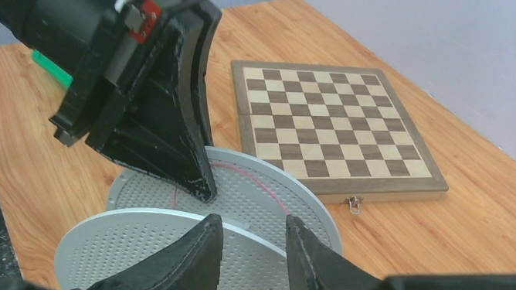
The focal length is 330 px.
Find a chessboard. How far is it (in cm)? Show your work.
Location: (326, 124)
Edges: (239, 129), (422, 139)
Apparent size = √((422 − 239)² + (139 − 129)²) = 183 px
Physical size ≈ 28.7 cm
Depth = focal length × physical size / apparent size = 330 × 28.7 / 183 = 51.8 cm
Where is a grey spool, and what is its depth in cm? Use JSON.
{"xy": [244, 204], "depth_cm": 23.1}
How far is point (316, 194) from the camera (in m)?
0.425
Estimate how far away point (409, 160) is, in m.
0.486
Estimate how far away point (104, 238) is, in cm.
18.0
